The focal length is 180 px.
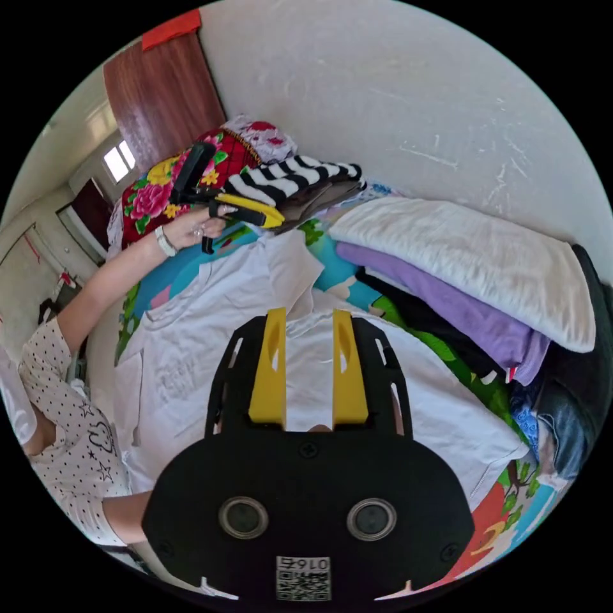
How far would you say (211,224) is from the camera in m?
0.276

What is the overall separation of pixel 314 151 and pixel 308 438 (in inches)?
37.00

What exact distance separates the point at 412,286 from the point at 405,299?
0.106 feet

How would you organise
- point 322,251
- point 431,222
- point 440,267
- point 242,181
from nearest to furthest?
point 440,267, point 431,222, point 322,251, point 242,181

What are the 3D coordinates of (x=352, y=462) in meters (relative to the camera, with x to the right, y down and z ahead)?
(0.013, 0.044, 0.041)

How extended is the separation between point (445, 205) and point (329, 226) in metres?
0.294

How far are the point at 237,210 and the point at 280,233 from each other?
7.06 inches

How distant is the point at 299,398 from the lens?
0.239 meters

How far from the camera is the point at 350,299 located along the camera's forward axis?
1.065 ft

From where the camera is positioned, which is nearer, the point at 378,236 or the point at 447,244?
the point at 447,244

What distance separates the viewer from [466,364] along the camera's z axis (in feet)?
0.704

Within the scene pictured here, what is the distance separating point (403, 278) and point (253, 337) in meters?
0.242

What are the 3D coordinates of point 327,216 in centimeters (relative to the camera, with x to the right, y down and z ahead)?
(5.5, -27.5, 47.8)

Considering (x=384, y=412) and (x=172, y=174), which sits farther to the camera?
(x=172, y=174)

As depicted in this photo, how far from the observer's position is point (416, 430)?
0.184 meters

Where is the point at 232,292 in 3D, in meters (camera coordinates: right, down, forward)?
(-0.165, -0.042, 0.368)

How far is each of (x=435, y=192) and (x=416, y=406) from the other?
54.2 cm

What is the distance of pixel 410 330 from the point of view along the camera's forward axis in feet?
0.881

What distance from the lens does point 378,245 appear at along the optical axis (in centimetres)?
26.9

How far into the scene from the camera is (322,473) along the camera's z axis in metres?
0.039

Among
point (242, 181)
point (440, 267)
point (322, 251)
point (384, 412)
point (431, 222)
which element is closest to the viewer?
point (384, 412)

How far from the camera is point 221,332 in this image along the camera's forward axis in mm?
324

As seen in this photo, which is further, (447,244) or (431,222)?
(431,222)
